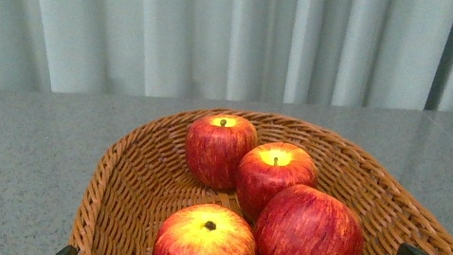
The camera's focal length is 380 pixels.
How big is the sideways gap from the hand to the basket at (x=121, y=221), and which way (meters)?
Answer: Left by 0.069 m.
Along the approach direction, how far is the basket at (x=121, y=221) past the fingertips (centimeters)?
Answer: 15.7 cm.
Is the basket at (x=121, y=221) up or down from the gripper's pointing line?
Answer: Down.
